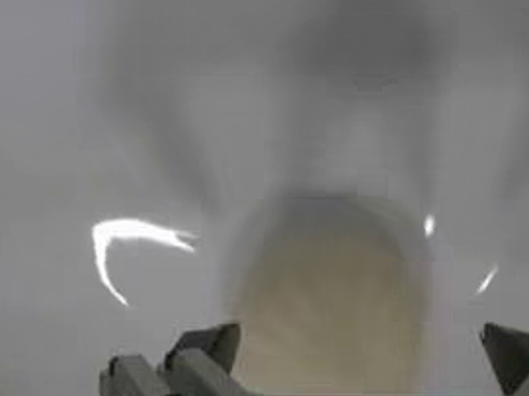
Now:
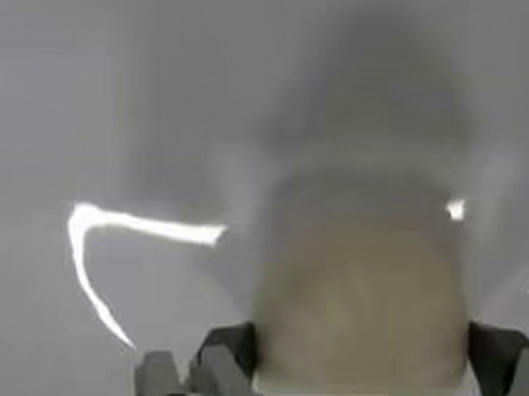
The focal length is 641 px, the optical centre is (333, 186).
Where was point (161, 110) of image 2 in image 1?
[172, 133]
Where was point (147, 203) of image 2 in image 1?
[158, 213]
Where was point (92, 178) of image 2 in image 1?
[111, 191]
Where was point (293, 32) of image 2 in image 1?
[287, 69]
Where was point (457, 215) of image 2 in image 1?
[425, 226]
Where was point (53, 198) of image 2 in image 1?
[77, 207]
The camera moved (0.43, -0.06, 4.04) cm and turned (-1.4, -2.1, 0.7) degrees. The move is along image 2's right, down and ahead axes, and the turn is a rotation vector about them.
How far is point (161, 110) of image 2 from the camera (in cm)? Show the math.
Match in image 1: (172, 133)
Lens distortion: small
With the camera's turn undone = (172, 133) rotated by (1.4, 2.1, -0.7) degrees = (196, 120)
Shift in x = 196 - 161 = 35 px
Pixels from centre = 196 - 333 = -137 px
Depth = (focal length × move right - pixels from centre × move ahead) / shift = (641 × 0.43 - (-137) × 4.04) / 35 = (275.63 - (-553.48)) / 35 = 829.11 / 35 = 23.7 cm
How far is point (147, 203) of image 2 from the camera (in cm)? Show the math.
Match in image 1: (158, 213)
Lens distortion: small
With the camera's turn undone = (158, 213) rotated by (1.4, 2.1, -0.7) degrees = (183, 199)
Shift in x = 183 - 147 = 36 px
Pixels from centre = 183 - 333 = -150 px
Depth = (focal length × move right - pixels from centre × move ahead) / shift = (641 × 0.43 - (-150) × 4.04) / 36 = (275.63 - (-606)) / 36 = 881.63 / 36 = 24.5 cm
